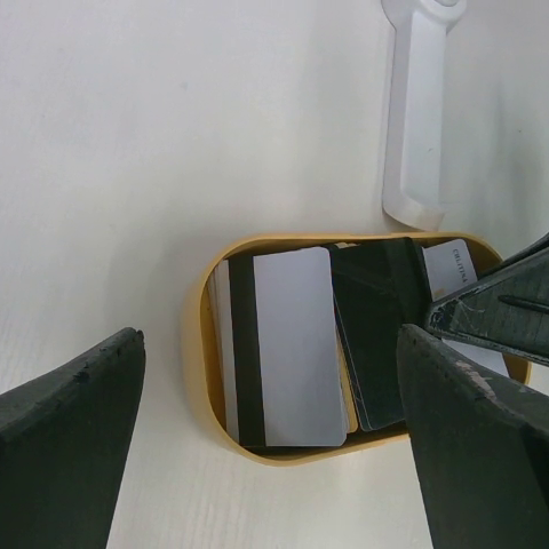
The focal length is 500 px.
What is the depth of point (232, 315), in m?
0.23
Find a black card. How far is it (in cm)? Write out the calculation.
Position in the image: (380, 285)
Edge pixels: (374, 241), (398, 421)
Apparent size = √((398 − 374)² + (421 − 241)²) = 182 px
Physical size ≈ 8.9 cm
Distance from the camera = focal length × physical size / apparent size = 500 × 8.9 / 182 = 24.5 cm
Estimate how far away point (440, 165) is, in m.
0.34
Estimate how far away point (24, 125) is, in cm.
23.9
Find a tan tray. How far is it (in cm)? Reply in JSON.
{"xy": [201, 360], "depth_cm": 20.7}
